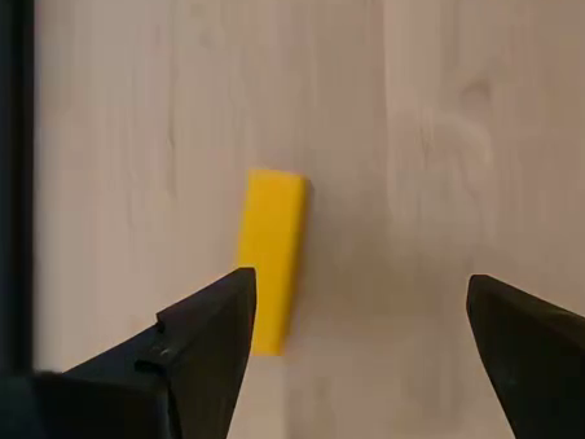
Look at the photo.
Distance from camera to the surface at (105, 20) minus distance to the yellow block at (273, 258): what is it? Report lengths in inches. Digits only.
1.1

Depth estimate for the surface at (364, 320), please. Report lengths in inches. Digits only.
7.3

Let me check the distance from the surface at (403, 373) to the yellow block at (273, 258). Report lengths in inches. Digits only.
3.0

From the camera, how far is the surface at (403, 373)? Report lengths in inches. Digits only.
7.2

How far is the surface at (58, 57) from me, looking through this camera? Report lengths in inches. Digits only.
8.1

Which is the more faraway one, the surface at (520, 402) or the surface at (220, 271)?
surface at (220, 271)

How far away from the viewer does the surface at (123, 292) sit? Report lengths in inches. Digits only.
7.8

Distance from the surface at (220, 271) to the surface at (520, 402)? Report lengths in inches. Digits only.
5.5

